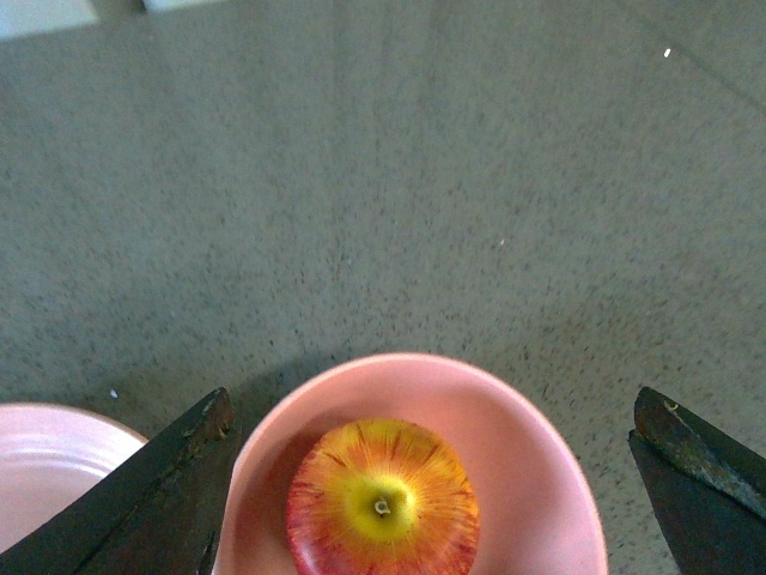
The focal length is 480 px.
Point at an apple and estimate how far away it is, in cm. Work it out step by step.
Location: (381, 497)
Endpoints: (289, 496), (474, 496)
Apparent size = 474 - 289 = 185 px
True size ≈ 6.3 cm
Depth = focal length · true size / apparent size = 480 · 6.3 / 185 = 16.3 cm
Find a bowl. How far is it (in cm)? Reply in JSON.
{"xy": [541, 526], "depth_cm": 17.9}
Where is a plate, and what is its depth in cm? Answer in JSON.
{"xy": [60, 449], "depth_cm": 20.3}
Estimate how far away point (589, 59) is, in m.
0.428
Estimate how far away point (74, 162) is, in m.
0.314
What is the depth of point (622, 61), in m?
0.432
